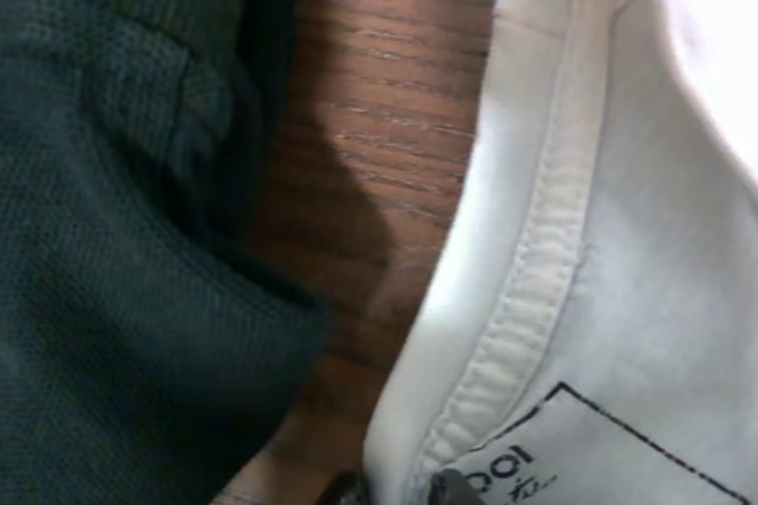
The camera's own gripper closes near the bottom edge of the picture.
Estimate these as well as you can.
offset fingertips→the white fabric at <644, 399>, gripper frame, all three axes
4.3 cm right; 1.6 cm up; 0.7 cm forward.
